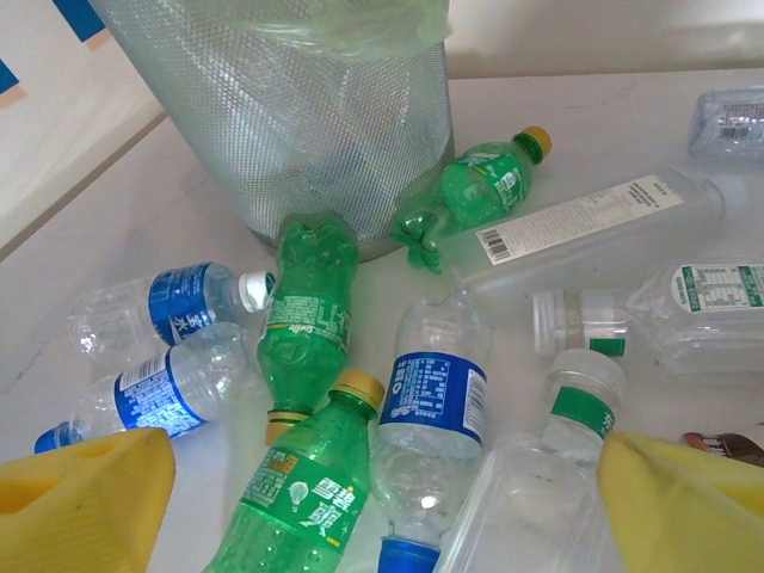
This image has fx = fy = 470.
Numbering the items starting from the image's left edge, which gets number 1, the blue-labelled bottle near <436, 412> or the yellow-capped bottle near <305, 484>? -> the yellow-capped bottle
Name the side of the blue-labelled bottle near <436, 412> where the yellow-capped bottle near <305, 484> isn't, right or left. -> right
